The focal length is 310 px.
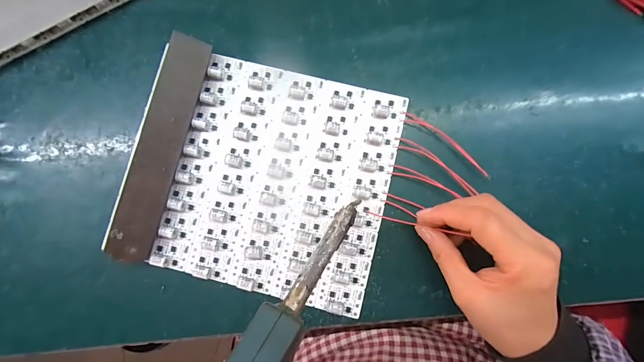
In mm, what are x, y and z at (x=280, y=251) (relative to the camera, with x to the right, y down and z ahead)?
(-37, 63, 279)

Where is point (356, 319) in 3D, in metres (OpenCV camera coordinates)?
(0.029, 0.120, 0.270)

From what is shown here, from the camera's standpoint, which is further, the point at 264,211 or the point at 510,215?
the point at 264,211

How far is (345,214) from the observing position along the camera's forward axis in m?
0.226

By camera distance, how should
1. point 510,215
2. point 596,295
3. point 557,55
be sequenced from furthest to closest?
point 557,55, point 596,295, point 510,215

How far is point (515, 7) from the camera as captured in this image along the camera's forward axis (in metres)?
0.294

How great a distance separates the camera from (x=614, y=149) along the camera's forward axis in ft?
0.919

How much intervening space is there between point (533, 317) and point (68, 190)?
38.8 centimetres

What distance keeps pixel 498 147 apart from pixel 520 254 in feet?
0.403

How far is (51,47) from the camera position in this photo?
0.300 m

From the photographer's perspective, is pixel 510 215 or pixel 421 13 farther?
pixel 421 13

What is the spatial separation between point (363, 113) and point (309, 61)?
0.072m

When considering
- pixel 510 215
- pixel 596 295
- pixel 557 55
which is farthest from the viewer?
pixel 557 55

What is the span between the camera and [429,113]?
29.0 centimetres

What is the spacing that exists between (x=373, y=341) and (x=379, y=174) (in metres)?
0.175

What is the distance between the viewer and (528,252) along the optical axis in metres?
0.195

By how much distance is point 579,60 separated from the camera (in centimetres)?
29.2

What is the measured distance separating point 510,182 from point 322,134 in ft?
0.570

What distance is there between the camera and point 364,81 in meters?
0.295

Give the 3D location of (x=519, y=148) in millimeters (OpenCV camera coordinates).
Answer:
(180, -29, 284)

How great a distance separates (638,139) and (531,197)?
0.368ft

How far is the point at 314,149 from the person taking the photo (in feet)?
0.946

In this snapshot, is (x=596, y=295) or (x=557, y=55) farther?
(x=557, y=55)
